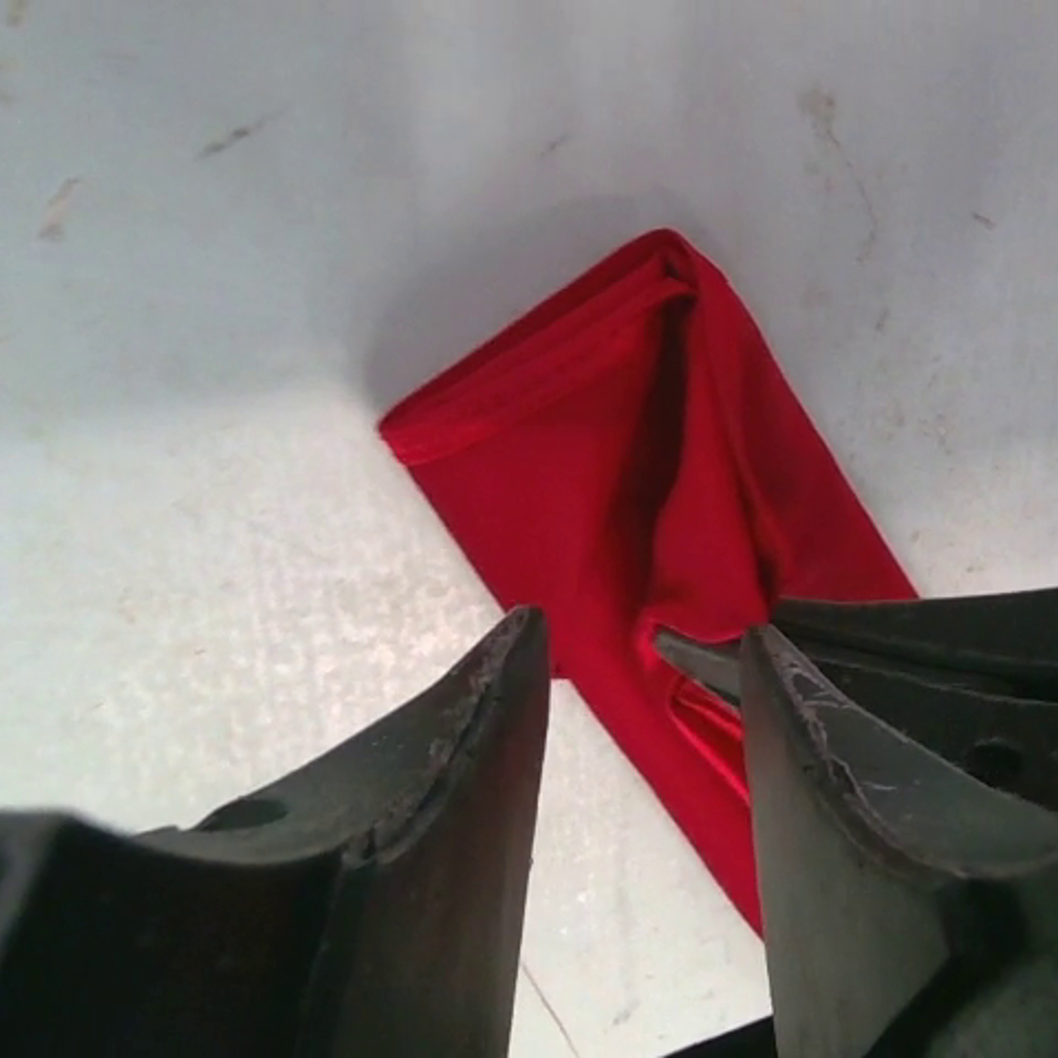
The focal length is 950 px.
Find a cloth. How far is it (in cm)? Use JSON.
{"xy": [613, 452], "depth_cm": 20.9}
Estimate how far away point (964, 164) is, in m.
0.232
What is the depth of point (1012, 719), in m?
0.144
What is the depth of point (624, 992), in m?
0.274
